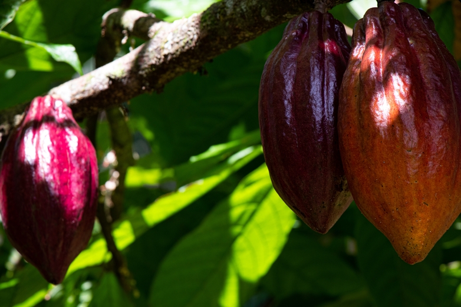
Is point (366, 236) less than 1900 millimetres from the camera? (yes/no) Yes
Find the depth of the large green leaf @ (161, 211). About 818 millimetres
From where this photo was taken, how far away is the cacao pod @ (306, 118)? About 555 millimetres
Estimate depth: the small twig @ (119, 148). About 909 millimetres
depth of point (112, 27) About 777 millimetres
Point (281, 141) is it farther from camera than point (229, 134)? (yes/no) No
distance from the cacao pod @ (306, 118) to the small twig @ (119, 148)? About 400 millimetres
